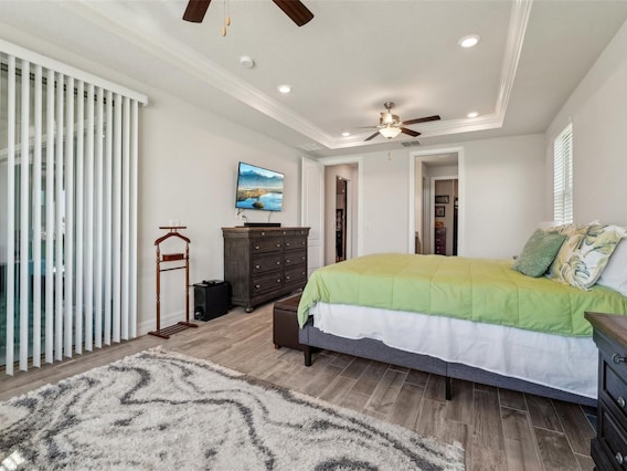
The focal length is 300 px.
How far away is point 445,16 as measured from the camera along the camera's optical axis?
2311 millimetres

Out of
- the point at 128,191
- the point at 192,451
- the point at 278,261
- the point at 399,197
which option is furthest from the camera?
the point at 399,197

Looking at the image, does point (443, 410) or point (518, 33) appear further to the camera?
point (518, 33)

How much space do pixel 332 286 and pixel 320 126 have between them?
10.9ft

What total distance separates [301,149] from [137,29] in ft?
11.5

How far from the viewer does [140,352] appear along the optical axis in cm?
267

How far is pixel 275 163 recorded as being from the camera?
5125 millimetres

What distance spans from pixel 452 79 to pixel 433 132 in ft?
4.88

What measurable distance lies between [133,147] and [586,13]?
12.3ft

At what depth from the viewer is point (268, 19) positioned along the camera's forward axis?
236 centimetres

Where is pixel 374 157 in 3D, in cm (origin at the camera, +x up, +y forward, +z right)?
(150, 586, 118)

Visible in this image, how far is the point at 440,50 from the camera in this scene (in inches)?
108

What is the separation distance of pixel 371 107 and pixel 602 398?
3751 millimetres

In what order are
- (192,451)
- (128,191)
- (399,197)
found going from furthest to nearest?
(399,197) > (128,191) > (192,451)

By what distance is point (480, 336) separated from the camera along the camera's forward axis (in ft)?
6.12

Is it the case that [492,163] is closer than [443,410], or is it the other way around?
[443,410]

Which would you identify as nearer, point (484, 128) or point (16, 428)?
point (16, 428)

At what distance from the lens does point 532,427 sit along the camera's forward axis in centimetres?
170

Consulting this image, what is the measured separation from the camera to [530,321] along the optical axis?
173 centimetres

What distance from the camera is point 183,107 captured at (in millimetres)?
3541

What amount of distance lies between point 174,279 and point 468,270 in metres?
3.07

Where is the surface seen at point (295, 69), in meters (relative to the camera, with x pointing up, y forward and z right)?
(1.70, 3.11, -0.19)

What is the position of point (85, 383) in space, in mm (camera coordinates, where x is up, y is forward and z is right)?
(-1013, 2095, -1568)
